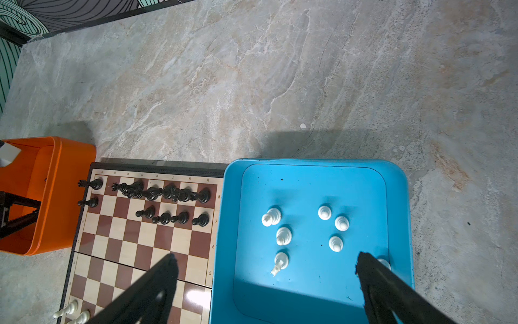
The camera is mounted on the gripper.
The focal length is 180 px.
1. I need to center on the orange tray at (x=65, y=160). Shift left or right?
left
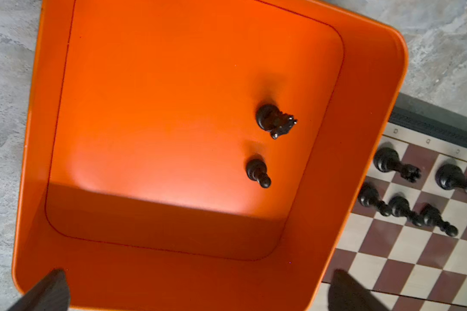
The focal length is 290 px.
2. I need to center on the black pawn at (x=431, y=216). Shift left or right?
right
